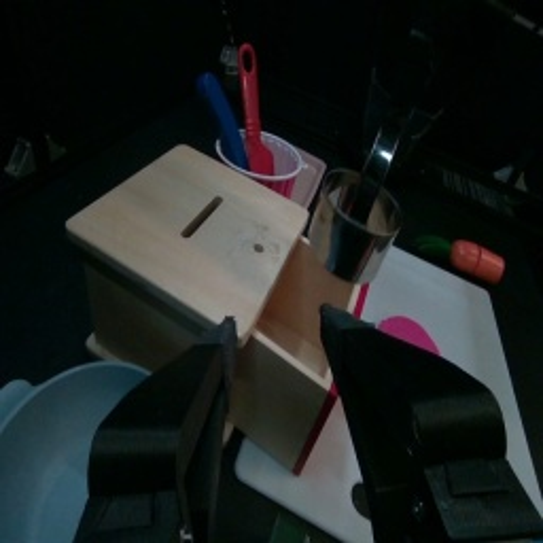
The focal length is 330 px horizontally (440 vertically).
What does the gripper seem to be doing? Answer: Opening or closing a drawer
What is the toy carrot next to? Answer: The white cutting board
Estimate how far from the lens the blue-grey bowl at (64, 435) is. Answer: 237 millimeters
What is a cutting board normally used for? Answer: Chopping food
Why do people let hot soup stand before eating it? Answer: So it cools down enough not to burn their mouth.
